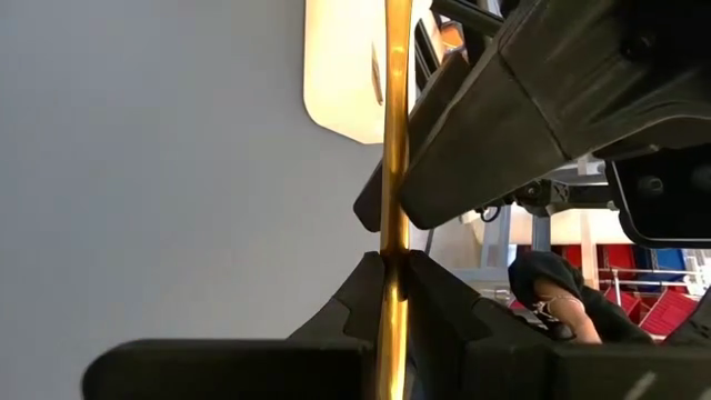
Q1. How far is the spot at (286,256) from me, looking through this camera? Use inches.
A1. 12.4 inches.

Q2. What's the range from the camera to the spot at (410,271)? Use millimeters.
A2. 93 millimeters.

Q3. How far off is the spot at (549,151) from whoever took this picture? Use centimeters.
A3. 7.9 centimeters.

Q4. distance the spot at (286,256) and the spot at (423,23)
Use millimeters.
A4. 421 millimeters.

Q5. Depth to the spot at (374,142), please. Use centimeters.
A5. 42.5 centimeters.

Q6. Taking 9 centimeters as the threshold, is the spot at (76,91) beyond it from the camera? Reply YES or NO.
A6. YES.

